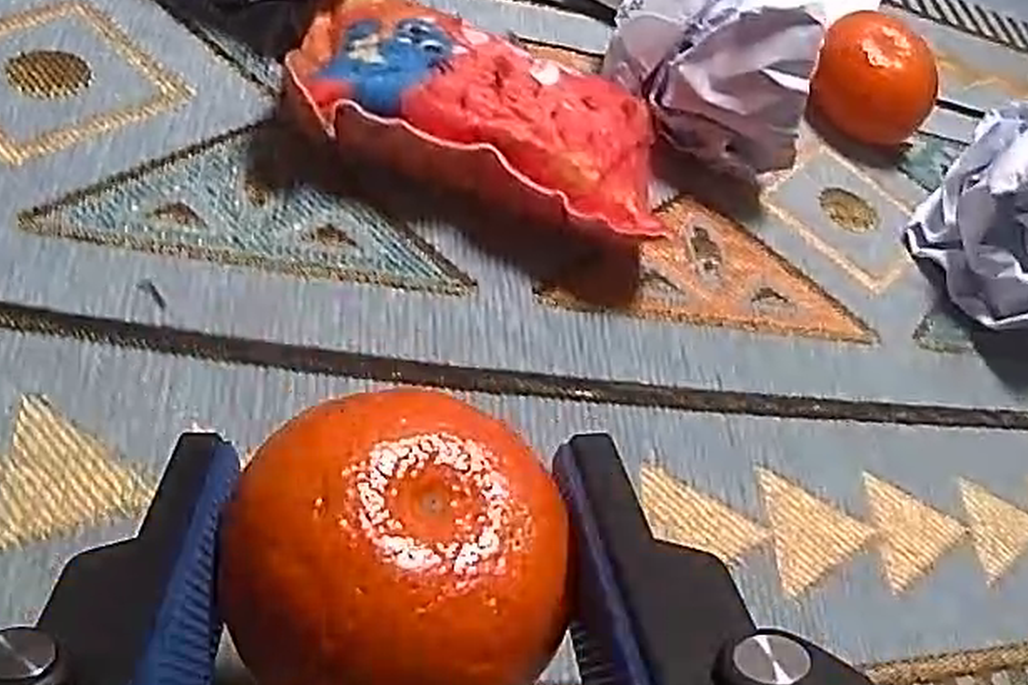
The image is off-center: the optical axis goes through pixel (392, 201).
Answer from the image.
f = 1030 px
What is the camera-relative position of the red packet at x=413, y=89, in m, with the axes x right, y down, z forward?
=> (0.005, -0.021, 0.201)
